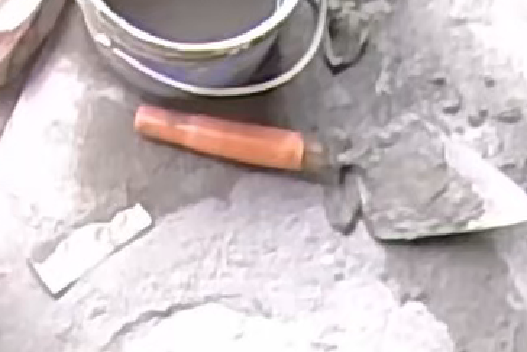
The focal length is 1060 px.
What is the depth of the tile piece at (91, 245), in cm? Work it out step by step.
Edge pixels: (38, 281), (142, 205)
Physical span ≈ 10.7 cm
Span in pixels = √((142 − 38)² + (281 − 205)²) = 129 px
Depth = focal length × physical span ÷ span in pixels = 1060 × 10.7 ÷ 129 = 87.9 cm
